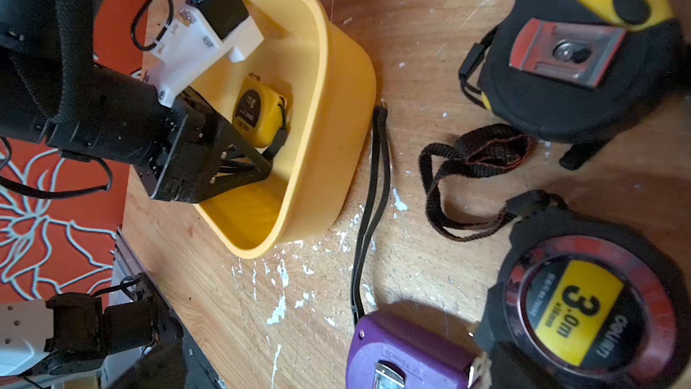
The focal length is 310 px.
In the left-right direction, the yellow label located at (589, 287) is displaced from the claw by 9 cm right.
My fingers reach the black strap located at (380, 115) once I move 2 cm right, 3 cm up and 15 cm forward.
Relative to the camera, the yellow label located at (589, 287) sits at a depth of 11 cm.
